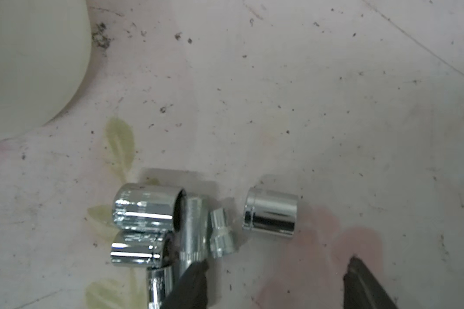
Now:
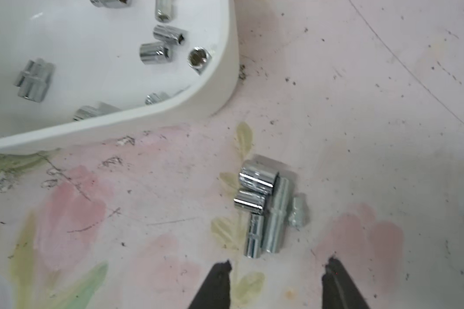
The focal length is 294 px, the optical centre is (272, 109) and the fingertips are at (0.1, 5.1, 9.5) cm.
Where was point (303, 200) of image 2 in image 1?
[230, 221]
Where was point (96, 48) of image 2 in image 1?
out of view
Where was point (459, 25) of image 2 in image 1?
out of view
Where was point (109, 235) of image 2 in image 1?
out of view
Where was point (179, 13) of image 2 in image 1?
out of view
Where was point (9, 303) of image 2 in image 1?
out of view
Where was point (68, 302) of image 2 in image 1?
out of view
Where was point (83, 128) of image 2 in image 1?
out of view
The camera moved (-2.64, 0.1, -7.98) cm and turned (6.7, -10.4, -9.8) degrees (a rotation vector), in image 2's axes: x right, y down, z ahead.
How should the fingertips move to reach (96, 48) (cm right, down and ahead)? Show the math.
In image 1: out of view, so can't triangulate
Estimated depth: about 27.2 cm
Right of the camera: about -16.3 cm
Down from the camera: about -5.3 cm
Offset = (right, down, depth) - fingertips = (-16.3, -5.3, 27.2) - (0.1, 5.1, 9.5) = (-16.4, -10.4, 17.7) cm
Between the fingers? no
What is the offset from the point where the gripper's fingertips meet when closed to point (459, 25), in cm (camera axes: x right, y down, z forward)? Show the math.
In image 1: out of view, so can't triangulate
Estimated depth: about 22.1 cm
Right of the camera: about 14.1 cm
Down from the camera: about -6.0 cm
Offset = (right, down, depth) - fingertips = (14.1, -6.0, 22.1) - (0.1, 5.1, 9.5) = (14.0, -11.1, 12.6) cm
Between the fingers? no
